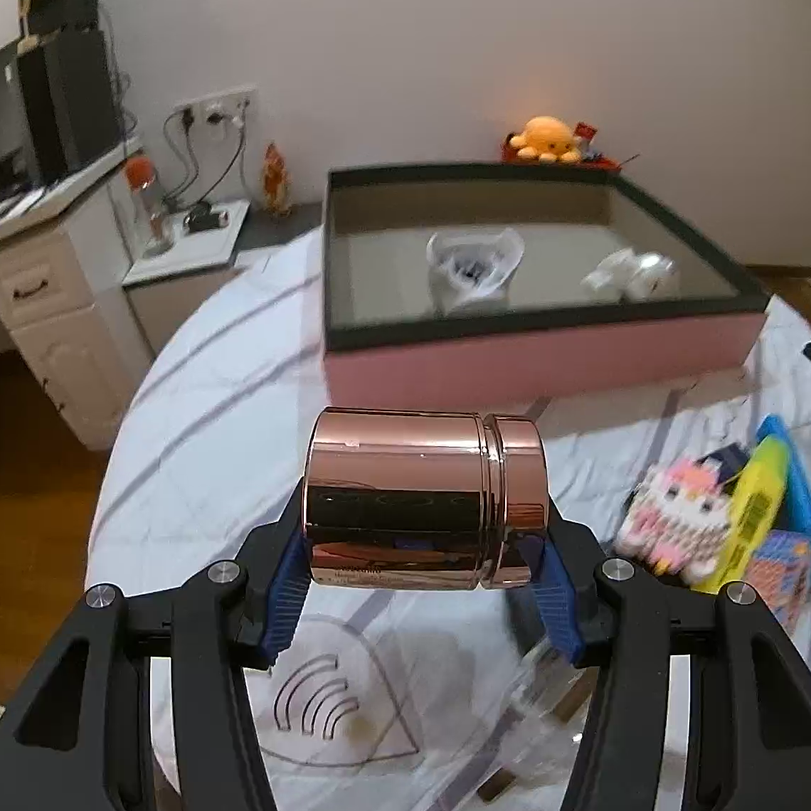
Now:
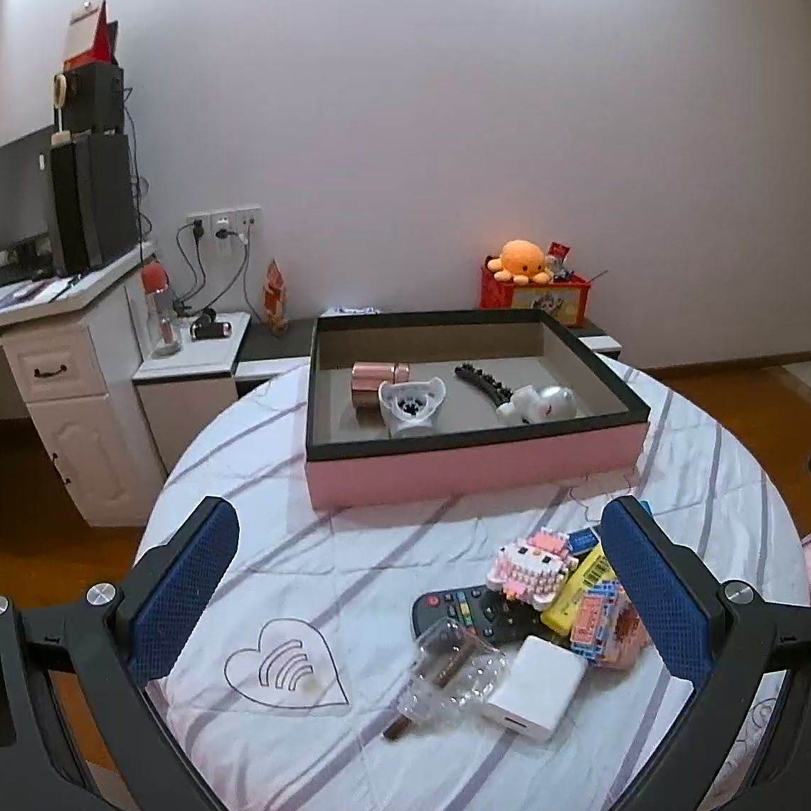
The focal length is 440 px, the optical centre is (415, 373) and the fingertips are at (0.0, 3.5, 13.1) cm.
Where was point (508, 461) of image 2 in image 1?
[603, 352]
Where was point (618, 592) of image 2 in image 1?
[799, 555]
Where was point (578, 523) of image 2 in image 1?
[699, 441]
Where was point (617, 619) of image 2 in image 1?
[792, 594]
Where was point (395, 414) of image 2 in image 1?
[450, 283]
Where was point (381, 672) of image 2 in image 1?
[465, 699]
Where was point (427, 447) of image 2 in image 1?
[496, 329]
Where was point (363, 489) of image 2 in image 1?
[407, 394]
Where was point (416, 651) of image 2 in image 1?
[517, 664]
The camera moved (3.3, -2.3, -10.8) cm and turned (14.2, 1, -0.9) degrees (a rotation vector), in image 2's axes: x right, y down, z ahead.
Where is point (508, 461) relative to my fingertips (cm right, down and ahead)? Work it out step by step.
In image 1: (603, 352)
Lens distortion: too large to triangulate
Depth by eye ≈ 32.4 cm
Right of the camera ≈ 7.0 cm
Down from the camera ≈ 6.7 cm
Offset = (right, down, depth) - fingertips = (7.0, 6.7, 32.4) - (0.0, 3.5, 13.1) = (7.0, 3.2, 19.3) cm
Between the fingers? no
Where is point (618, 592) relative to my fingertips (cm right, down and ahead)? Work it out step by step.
In image 1: (799, 555)
Lens distortion: too large to triangulate
Depth by eye ≈ 19.7 cm
Right of the camera ≈ 10.9 cm
Down from the camera ≈ 11.8 cm
Offset = (right, down, depth) - fingertips = (10.9, 11.8, 19.7) - (0.0, 3.5, 13.1) = (10.9, 8.3, 6.6) cm
Between the fingers? no
